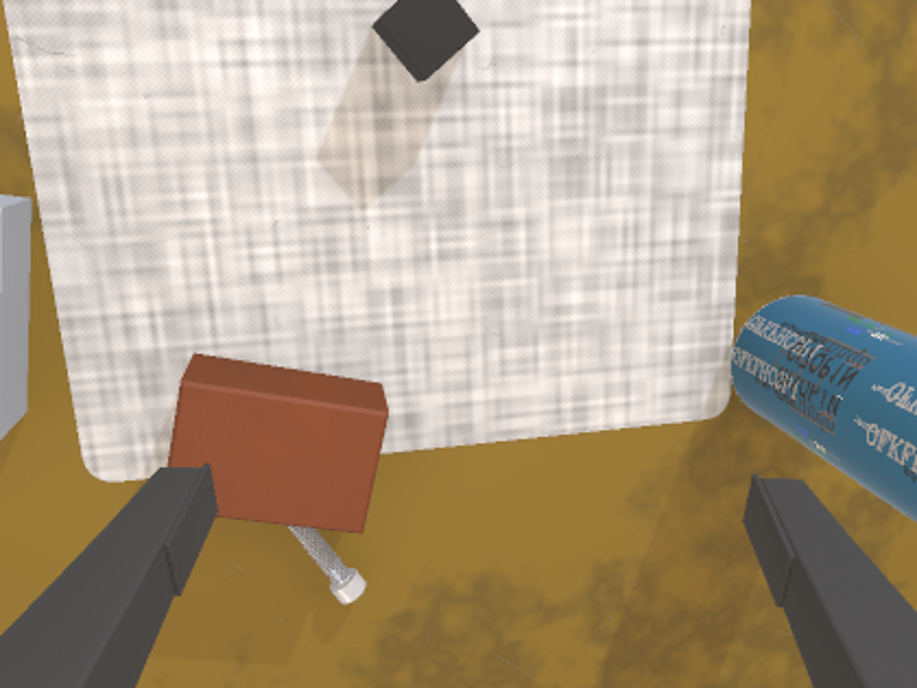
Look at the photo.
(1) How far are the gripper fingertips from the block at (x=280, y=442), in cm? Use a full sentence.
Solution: The block at (x=280, y=442) is located 16 centimeters from the end effector's fingertips.
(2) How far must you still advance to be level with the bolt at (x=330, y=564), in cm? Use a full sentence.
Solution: Counting only the direction the gripper points, the bolt at (x=330, y=564) is ahead of the jaw tips by 14 centimeters.
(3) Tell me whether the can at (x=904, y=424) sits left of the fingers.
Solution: no
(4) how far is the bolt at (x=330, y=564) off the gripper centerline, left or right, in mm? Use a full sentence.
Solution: For the fingers to line up with the bolt at (x=330, y=564), the hand should shift 60 millimeters left.
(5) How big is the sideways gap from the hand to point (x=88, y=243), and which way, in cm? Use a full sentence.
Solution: The lateral offset of point (x=88, y=243) from the gripper fingertips is 14 centimeters left.
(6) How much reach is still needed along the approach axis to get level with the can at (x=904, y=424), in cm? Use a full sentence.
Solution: Projected onto the approach axis, the distance from the fingertips to the can at (x=904, y=424) comes to 10 centimeters.
